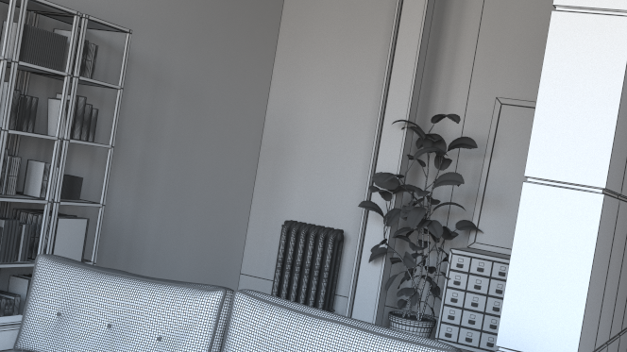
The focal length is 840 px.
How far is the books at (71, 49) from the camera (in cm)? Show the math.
Edge pixels: (70, 30), (70, 74)
Actual span: about 29.9 cm
Span in pixels = 74 - 30 = 44 px
Distance = focal length * actual span / span in pixels = 840 * 29.9 / 44 = 570.8 cm
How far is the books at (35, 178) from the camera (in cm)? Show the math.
Edge pixels: (38, 161), (33, 196)
Actual span: about 24.7 cm
Span in pixels = sqrt((38 - 33)^2 + (196 - 161)^2) = 35 px
Distance = focal length * actual span / span in pixels = 840 * 24.7 / 35 = 592.8 cm
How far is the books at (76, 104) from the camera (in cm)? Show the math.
Edge pixels: (59, 92), (59, 132)
Actual span: about 27.7 cm
Span in pixels = 132 - 92 = 40 px
Distance = focal length * actual span / span in pixels = 840 * 27.7 / 40 = 581.7 cm
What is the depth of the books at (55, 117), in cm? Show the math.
Edge pixels: (56, 97), (56, 136)
Actual span: about 26.3 cm
Span in pixels = 136 - 97 = 39 px
Distance = focal length * actual span / span in pixels = 840 * 26.3 / 39 = 566.5 cm
